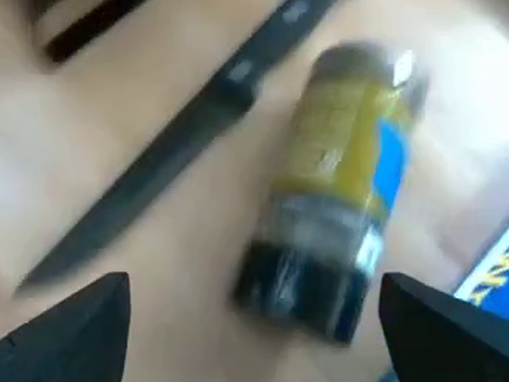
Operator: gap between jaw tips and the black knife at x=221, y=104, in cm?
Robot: The gap is 11.4 cm.
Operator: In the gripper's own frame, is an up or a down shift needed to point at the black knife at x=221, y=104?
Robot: You'd move up.
